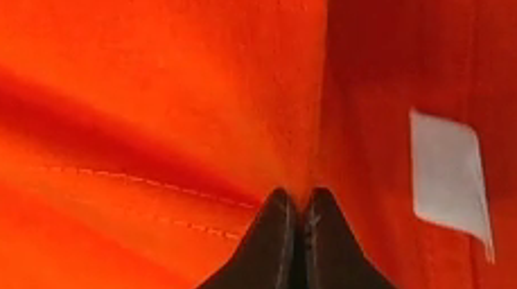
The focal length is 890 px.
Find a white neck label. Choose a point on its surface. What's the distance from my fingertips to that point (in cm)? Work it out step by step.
Where the fingertips would meet: at (301, 210), depth ≈ 14.9 cm
White neck label: at (448, 177), depth ≈ 19.3 cm
Forward = object depth - fingertip depth = 19.3 - 14.9 = 4.4 cm
Right of the fingertips ≈ 3.1 cm
Down from the fingertips ≈ -0.1 cm
Total distance = √(forward² + right² + down²) = √(4.4² + 3.1² + (-0.1)²) = 5.4 cm
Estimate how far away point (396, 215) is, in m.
0.202
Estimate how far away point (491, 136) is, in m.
0.188
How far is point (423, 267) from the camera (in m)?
0.205
